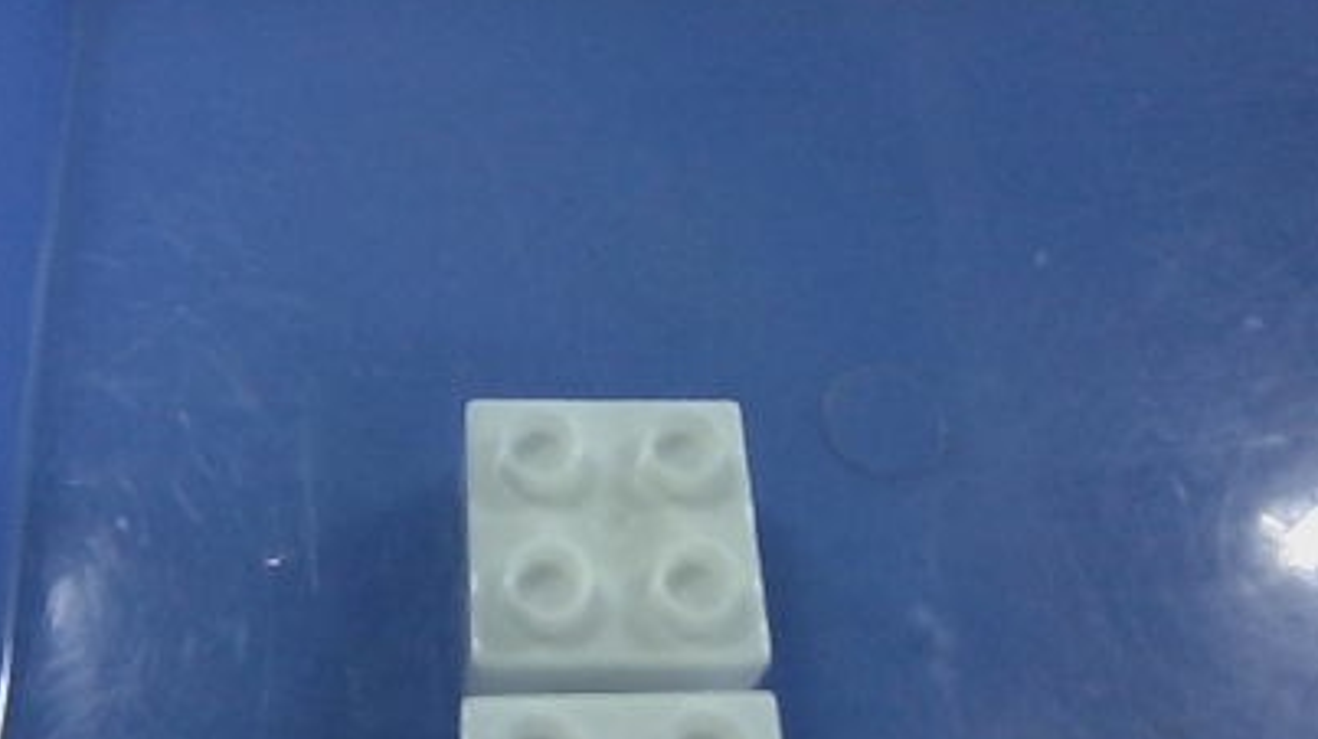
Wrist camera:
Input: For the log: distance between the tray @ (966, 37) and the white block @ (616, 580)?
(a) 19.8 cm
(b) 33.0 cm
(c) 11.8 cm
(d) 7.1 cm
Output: (c) 11.8 cm
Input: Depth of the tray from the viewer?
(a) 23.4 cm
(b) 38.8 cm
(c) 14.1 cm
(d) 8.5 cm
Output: (a) 23.4 cm
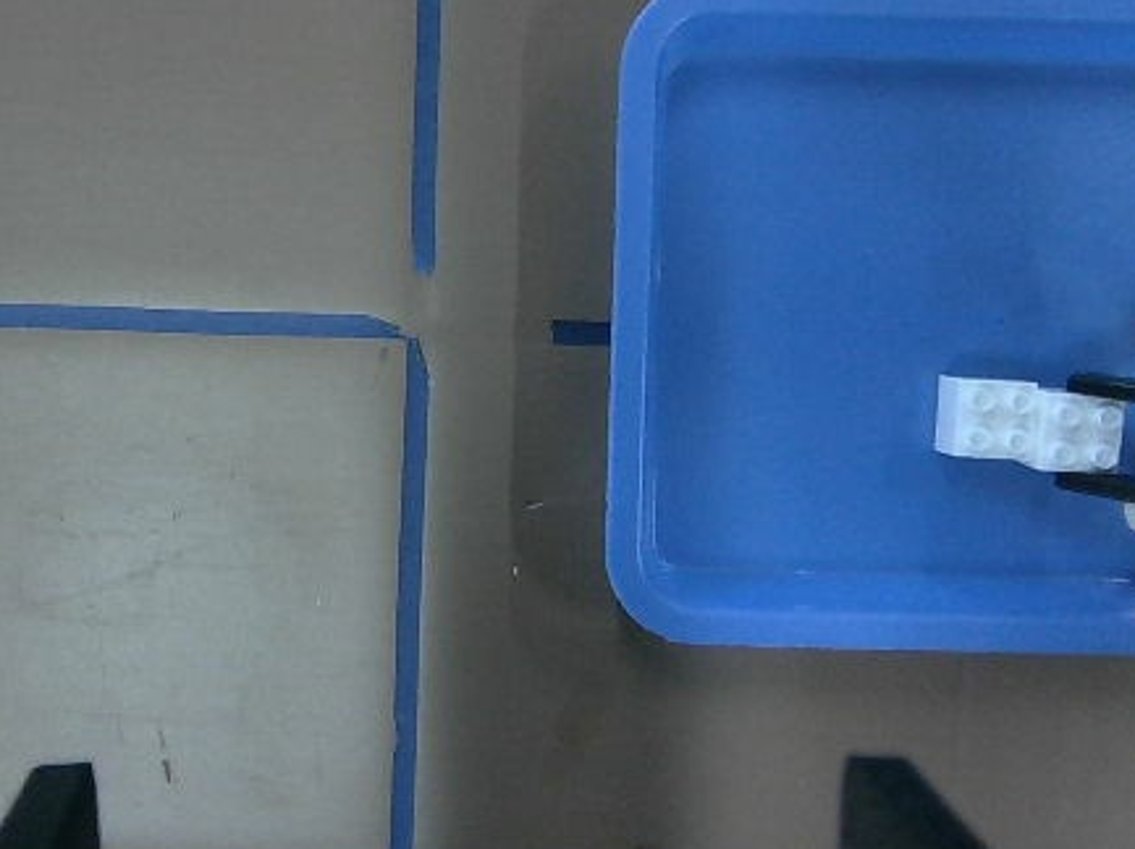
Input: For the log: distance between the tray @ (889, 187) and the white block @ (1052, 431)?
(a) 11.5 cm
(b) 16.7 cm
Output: (a) 11.5 cm
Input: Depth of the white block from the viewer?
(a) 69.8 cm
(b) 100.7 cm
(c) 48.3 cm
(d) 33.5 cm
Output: (c) 48.3 cm
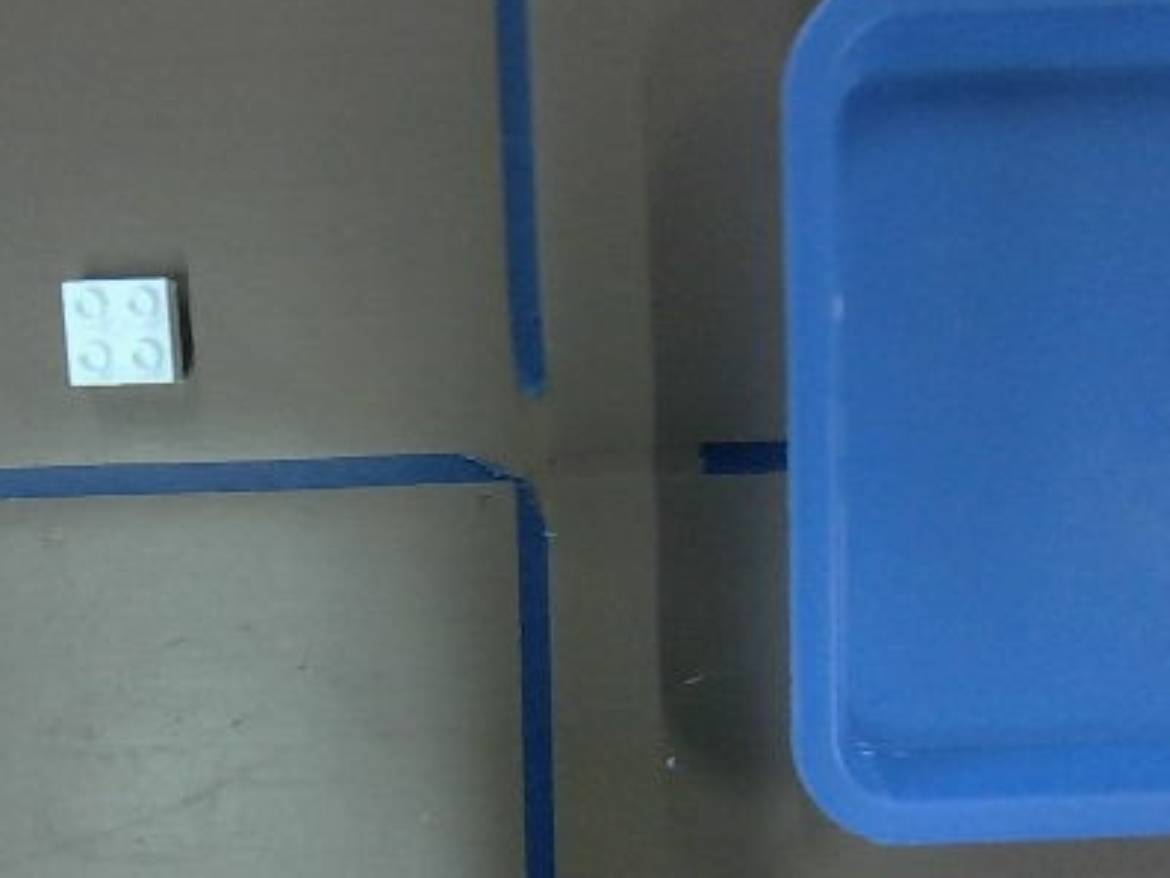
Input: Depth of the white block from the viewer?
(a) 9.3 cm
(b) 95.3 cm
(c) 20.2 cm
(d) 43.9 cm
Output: (d) 43.9 cm
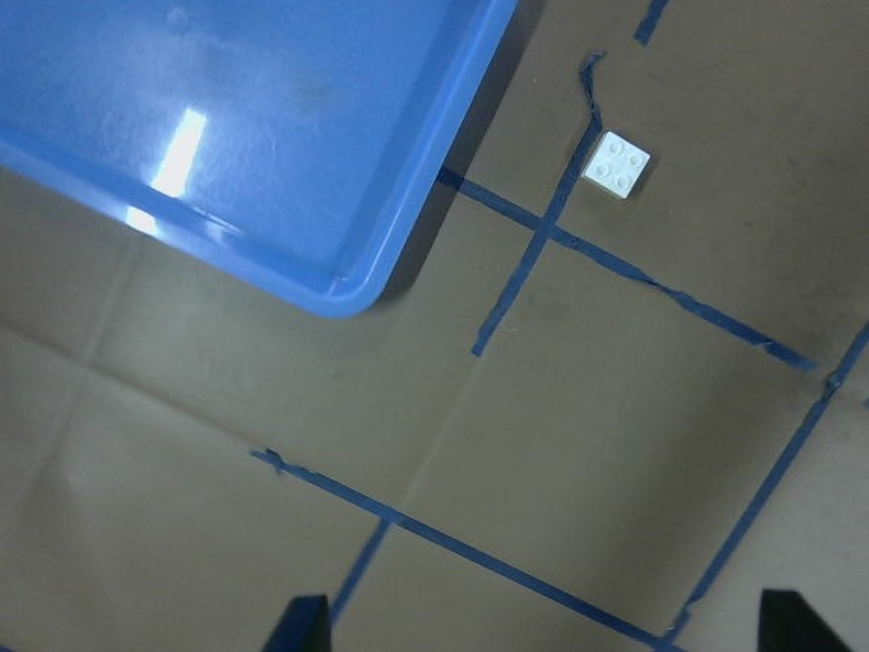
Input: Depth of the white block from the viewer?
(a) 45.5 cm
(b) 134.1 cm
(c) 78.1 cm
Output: (a) 45.5 cm
